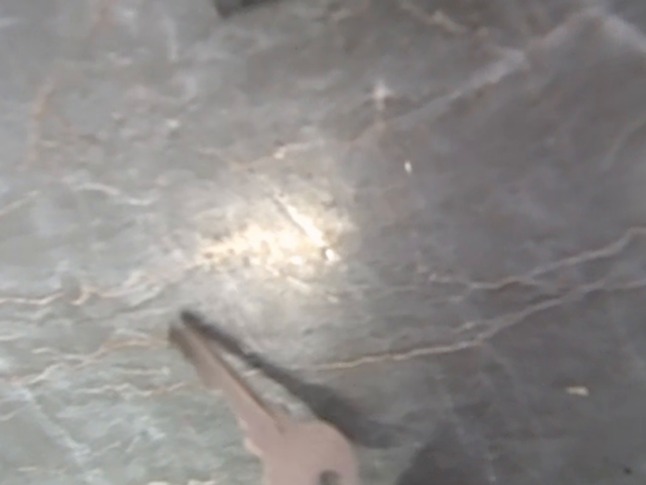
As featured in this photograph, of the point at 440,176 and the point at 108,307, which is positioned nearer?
the point at 440,176

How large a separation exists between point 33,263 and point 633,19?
0.094 m

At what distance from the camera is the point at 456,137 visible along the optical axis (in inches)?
2.55

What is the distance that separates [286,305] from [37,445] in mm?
68

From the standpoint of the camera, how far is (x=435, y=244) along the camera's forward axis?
0.072m

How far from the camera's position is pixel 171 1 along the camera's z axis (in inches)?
2.70

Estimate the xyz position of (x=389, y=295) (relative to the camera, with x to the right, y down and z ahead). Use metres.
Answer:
(0.010, 0.007, 0.078)

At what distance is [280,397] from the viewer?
3.69 inches

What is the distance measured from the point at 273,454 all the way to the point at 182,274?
3.7cm

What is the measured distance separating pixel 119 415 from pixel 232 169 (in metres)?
0.056

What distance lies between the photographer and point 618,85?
0.186 ft

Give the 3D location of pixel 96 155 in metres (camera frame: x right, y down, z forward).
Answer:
(-0.031, -0.012, 0.082)

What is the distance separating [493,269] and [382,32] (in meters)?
0.033

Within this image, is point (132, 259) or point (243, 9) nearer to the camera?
point (243, 9)

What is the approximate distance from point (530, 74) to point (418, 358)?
43 mm

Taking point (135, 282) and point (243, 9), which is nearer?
point (243, 9)

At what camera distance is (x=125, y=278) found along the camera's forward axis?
91 mm

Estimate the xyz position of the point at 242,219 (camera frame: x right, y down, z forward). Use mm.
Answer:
(-11, -3, 80)

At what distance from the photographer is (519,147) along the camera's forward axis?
0.063 meters

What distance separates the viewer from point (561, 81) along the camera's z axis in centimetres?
5.8

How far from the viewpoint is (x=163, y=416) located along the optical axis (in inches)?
4.09
